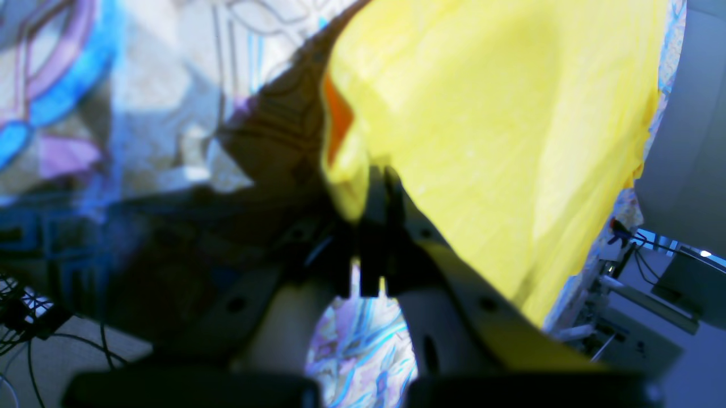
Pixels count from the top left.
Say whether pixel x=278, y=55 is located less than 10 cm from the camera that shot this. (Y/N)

Y

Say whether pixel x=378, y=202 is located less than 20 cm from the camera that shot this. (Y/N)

Y

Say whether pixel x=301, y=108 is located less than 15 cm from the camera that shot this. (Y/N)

Y

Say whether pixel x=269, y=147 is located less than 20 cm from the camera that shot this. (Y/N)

Y

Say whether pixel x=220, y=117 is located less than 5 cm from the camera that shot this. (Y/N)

N

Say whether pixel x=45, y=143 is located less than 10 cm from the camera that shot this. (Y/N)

Y

